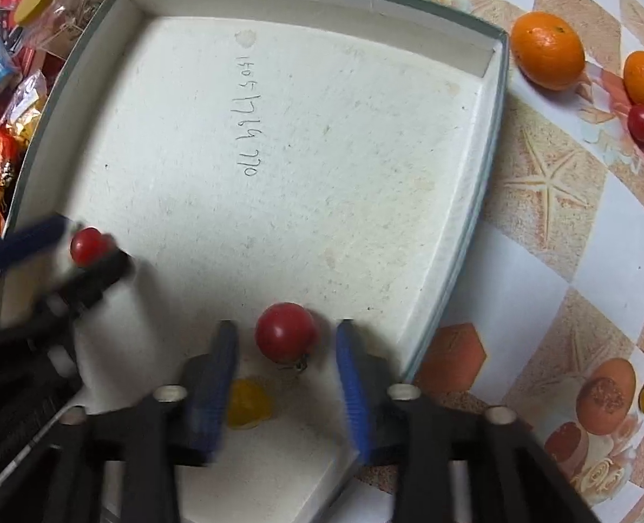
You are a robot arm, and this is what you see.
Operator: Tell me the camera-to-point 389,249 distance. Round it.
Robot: 13 cm
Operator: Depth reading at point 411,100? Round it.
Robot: 13 cm
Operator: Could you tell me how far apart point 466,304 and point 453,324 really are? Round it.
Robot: 1 cm
